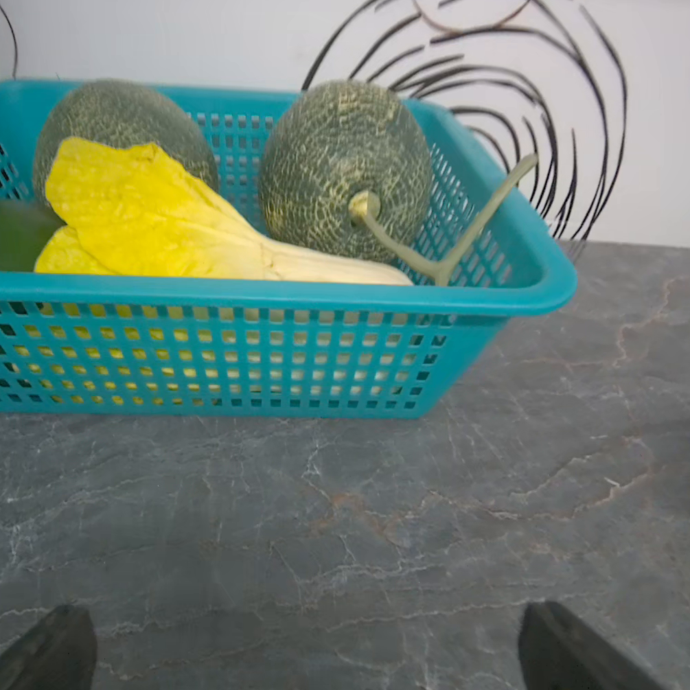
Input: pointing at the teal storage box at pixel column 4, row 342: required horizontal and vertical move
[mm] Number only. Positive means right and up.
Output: [-133, +3]
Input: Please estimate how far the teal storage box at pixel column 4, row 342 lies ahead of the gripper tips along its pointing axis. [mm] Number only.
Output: 124
